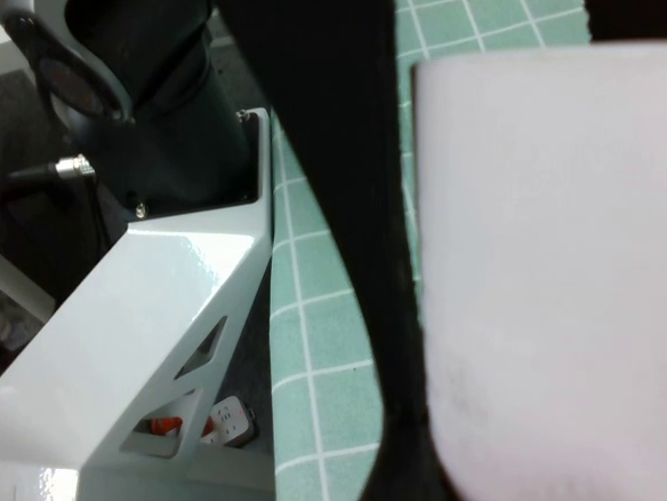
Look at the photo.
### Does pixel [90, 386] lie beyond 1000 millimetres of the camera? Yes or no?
no

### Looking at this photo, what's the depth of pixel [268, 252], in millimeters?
466 millimetres

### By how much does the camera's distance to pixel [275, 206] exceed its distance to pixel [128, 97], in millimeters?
123 millimetres

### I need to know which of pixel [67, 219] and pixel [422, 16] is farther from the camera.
pixel [67, 219]

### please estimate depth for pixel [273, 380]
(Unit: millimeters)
408 millimetres

